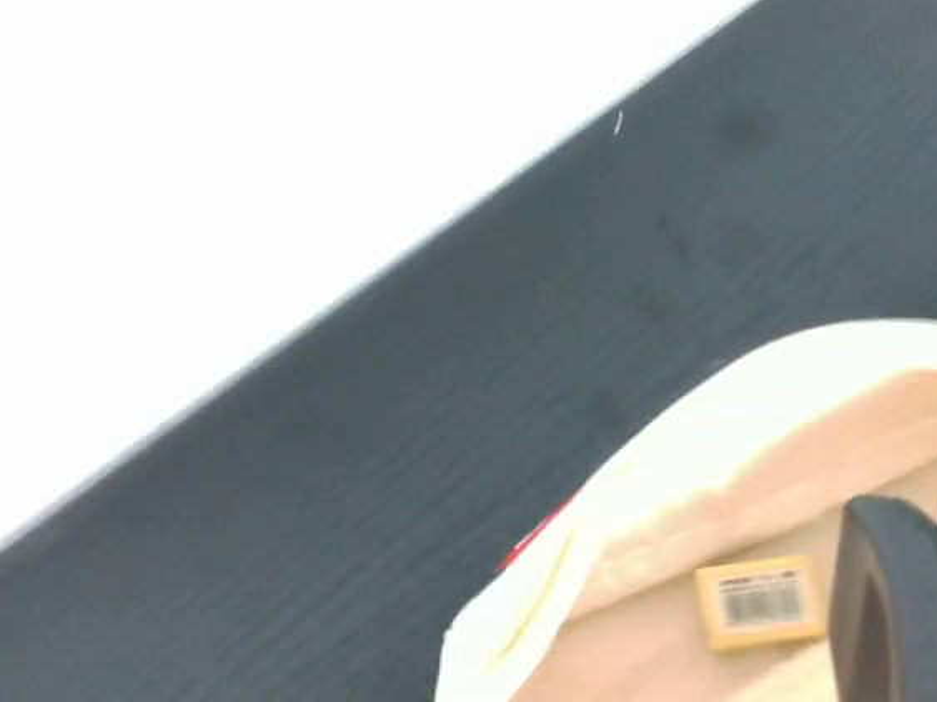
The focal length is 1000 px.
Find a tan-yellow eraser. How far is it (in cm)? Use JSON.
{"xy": [761, 599], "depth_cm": 26.8}
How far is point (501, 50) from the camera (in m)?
0.340
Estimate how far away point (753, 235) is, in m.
0.339
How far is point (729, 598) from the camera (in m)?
0.269
